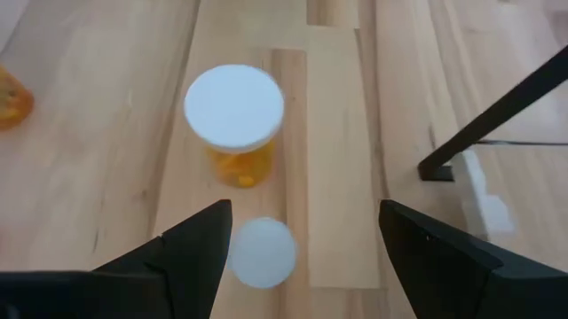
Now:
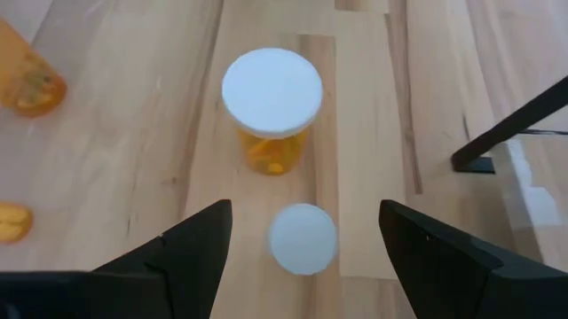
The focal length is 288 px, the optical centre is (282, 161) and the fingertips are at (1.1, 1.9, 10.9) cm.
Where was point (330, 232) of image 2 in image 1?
[291, 245]
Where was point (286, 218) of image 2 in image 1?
[248, 232]
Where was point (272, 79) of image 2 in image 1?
[235, 95]
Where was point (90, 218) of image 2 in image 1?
[57, 233]
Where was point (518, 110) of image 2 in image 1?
[473, 121]
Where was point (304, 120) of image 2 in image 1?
[266, 134]
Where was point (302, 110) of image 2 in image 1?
[264, 125]
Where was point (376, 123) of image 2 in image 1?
[346, 136]
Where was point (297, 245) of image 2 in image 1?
[258, 258]
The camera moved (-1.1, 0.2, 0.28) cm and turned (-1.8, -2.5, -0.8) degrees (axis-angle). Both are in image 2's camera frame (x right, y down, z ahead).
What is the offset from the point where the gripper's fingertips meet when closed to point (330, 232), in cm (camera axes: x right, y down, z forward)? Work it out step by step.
Same point in image 1: (291, 245)
Lens distortion: small
With the camera's turn undone = (291, 245) rotated by (1.8, 2.5, 0.8) degrees = (302, 236)
Shift in x = 302 - 330 = -28 px
Pixels from centre = 302 - 282 = 20 px
Depth = (focal length * move right - pixels from centre * move ahead) / shift = (288 * (-1.1) - 20 * 0.28) / (-28) = (-316.8 - 5.6) / (-28) = -322.4 / (-28) = 11.5 cm
Right of the camera = (x - centre x) * depth / focal length = (330 - 282) * 11.5 / 288 = 1.9 cm
Down from the camera = (y - centre y) * depth / focal length = (232 - 161) * 11.5 / 288 = 2.8 cm
Offset = (right, down, depth) - fingertips = (1.9, 2.8, 11.5) - (1.1, 1.9, 10.9) = (0.8, 0.9, 0.6) cm
Between the fingers? maybe
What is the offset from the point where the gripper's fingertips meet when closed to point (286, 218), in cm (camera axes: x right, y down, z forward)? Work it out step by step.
Same point in image 1: (248, 232)
Lens distortion: small
With the camera's turn undone = (248, 232) rotated by (1.8, 2.5, 0.8) degrees = (260, 222)
Shift in x = 260 - 286 = -26 px
Pixels from centre = 260 - 282 = -22 px
Depth = (focal length * move right - pixels from centre * move ahead) / shift = (288 * (-1.1) - (-22) * 0.28) / (-26) = (-316.8 - (-6.16)) / (-26) = -310.64 / (-26) = 11.9 cm
Right of the camera = (x - centre x) * depth / focal length = (286 - 282) * 11.9 / 288 = 0.2 cm
Down from the camera = (y - centre y) * depth / focal length = (218 - 161) * 11.9 / 288 = 2.4 cm
Offset = (right, down, depth) - fingertips = (0.2, 2.4, 11.9) - (1.1, 1.9, 10.9) = (-0.9, 0.5, 1.0) cm
Between the fingers? maybe
